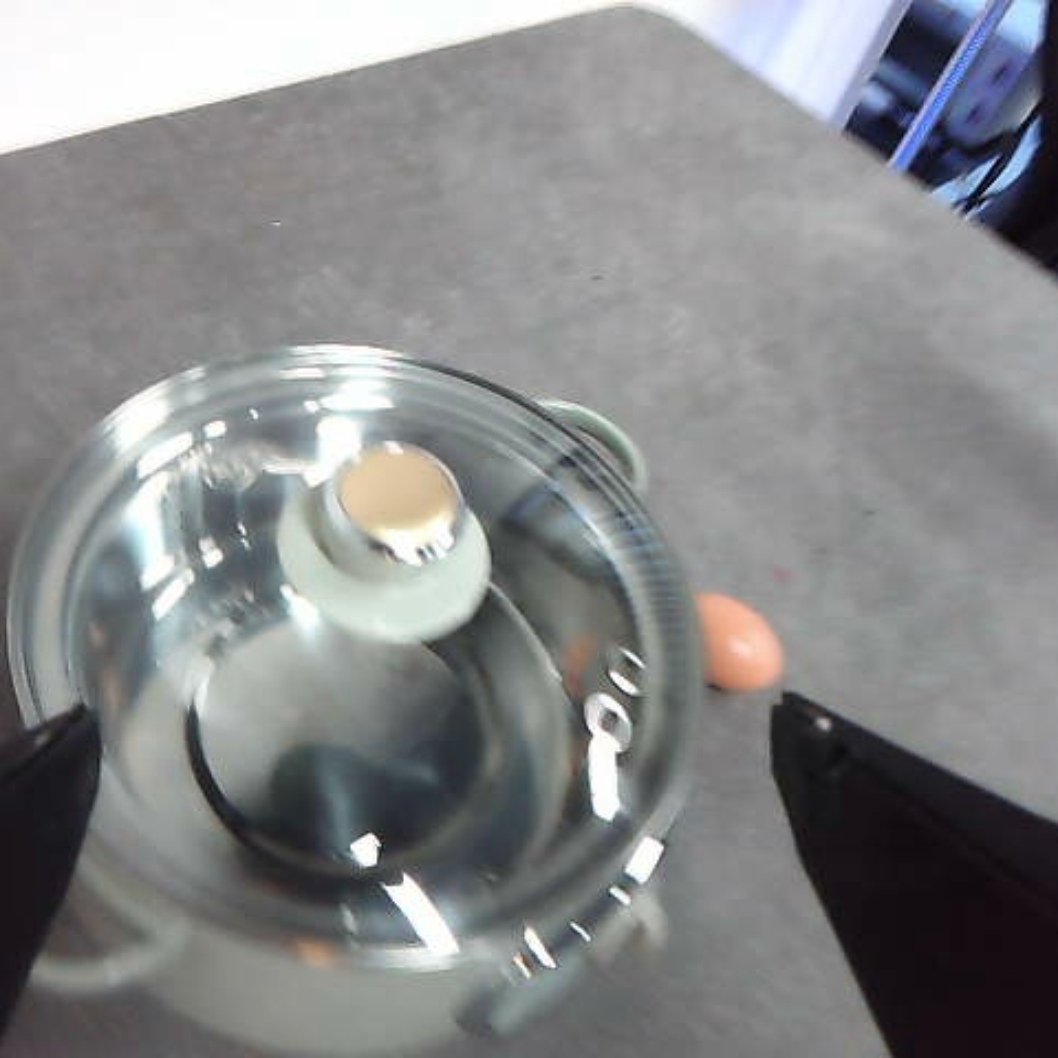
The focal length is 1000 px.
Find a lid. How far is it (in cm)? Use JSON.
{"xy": [364, 611], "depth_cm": 31.6}
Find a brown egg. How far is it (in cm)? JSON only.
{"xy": [741, 649], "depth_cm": 50.7}
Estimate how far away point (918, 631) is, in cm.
57.6
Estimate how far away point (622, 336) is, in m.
0.689
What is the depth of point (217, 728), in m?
0.429
